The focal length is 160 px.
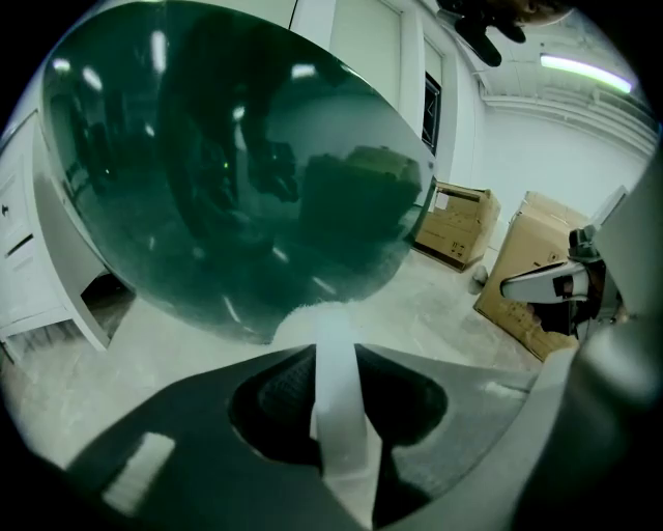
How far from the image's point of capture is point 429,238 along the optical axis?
1011mm

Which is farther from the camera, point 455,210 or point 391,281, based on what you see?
point 455,210

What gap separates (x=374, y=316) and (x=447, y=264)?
2.560 ft

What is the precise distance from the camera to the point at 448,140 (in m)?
1.255

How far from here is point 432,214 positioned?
0.945 meters

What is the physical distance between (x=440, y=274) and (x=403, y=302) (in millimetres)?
446

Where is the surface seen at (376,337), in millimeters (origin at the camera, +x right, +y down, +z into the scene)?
(128, 208, 431)

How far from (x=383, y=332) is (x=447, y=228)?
2.819 ft

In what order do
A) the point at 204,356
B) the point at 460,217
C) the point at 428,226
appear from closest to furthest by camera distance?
the point at 204,356 → the point at 460,217 → the point at 428,226

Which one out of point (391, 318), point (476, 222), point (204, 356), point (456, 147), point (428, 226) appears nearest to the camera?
point (204, 356)

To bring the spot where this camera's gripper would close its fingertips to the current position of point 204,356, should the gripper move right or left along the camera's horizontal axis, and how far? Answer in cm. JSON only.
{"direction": "left", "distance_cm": 34.4}

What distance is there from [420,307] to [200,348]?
2.434 feet

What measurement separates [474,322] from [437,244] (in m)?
0.636

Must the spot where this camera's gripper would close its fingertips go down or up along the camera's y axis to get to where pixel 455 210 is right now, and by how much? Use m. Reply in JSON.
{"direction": "up", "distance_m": 0.409}

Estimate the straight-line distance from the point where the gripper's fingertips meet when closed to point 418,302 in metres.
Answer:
0.589

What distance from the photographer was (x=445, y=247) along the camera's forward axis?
91.4 cm

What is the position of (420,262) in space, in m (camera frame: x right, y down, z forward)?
(0.565, -0.028, 0.943)

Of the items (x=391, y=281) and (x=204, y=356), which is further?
(x=391, y=281)

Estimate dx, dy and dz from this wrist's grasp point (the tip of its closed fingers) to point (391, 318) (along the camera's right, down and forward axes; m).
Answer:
(0.189, 0.122, 0.391)

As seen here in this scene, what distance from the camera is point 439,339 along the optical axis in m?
0.421

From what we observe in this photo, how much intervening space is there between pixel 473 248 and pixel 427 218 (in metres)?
0.374

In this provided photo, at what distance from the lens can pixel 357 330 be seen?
0.452 metres

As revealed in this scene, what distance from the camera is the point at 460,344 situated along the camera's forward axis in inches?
15.58

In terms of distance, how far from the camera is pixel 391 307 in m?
0.553

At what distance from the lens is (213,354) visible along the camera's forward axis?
0.323 meters

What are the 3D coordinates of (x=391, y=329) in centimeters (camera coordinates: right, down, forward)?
(18.3, 19.6, 46.0)
